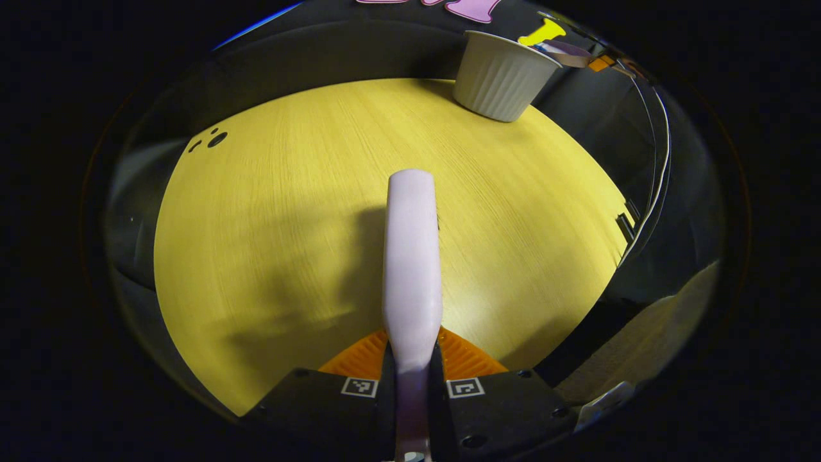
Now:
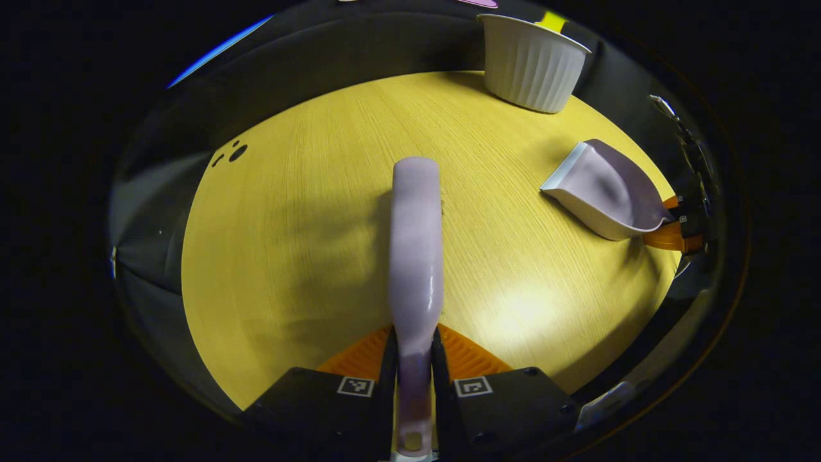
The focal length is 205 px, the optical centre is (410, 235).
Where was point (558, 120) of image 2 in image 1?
[513, 129]
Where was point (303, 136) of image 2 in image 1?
[286, 130]
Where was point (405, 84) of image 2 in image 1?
[381, 87]
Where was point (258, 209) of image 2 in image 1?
[241, 197]
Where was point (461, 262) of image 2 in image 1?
hidden
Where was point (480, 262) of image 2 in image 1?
[449, 241]
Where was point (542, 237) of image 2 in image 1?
[498, 223]
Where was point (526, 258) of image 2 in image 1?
[486, 239]
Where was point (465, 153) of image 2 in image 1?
[434, 155]
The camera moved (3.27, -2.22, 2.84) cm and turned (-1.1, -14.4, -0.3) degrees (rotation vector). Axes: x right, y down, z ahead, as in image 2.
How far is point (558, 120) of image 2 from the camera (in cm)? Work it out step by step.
Match in image 1: (513, 129)
Lens distortion: too large to triangulate
Depth ≈ 23.9 cm
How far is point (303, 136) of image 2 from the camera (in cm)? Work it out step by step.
Match in image 1: (286, 130)
Lens distortion: too large to triangulate
Depth ≈ 24.8 cm
